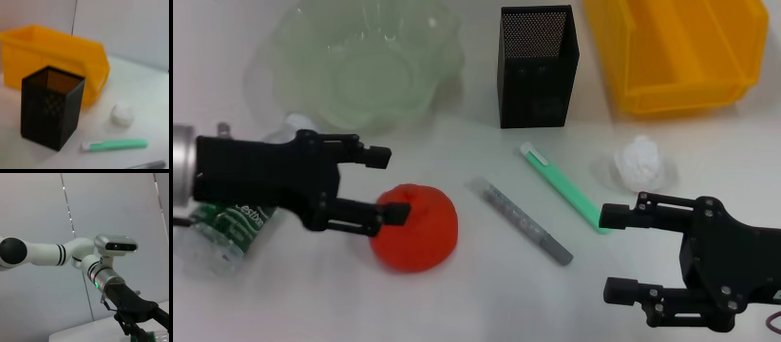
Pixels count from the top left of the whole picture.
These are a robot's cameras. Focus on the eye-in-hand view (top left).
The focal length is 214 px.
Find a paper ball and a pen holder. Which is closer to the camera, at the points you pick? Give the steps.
Paper ball: pixel (122, 114), depth ≈ 43.8 cm
Pen holder: pixel (51, 106), depth ≈ 31.2 cm
Depths: 31.2 < 43.8
Answer: pen holder
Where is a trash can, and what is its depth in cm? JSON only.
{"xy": [56, 58], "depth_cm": 41.7}
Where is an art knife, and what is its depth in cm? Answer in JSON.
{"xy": [114, 144], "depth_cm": 37.4}
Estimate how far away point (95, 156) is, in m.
0.351
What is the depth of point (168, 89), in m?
0.656
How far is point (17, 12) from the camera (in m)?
0.524
